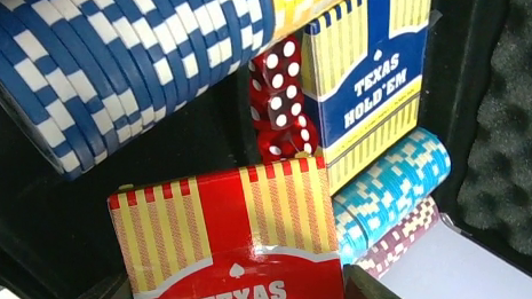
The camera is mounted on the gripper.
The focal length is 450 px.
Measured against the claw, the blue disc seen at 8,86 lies left.
